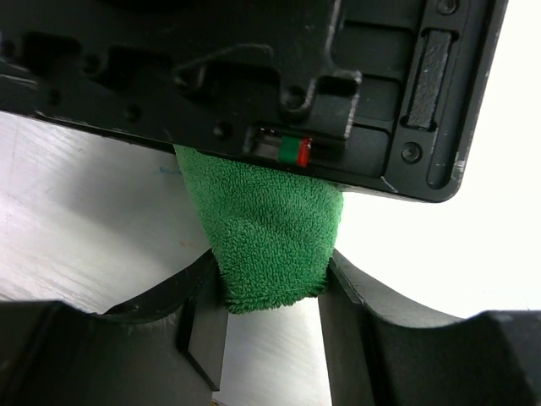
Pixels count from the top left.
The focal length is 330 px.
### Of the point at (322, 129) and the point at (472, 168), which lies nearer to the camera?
The point at (322, 129)

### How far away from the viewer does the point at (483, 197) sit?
Roughly 9.4 in

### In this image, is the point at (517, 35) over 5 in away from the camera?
Yes

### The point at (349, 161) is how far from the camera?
Roughly 2.8 in

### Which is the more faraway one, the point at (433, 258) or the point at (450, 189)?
The point at (433, 258)

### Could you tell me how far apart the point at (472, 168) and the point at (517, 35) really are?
Roughly 5.9 in

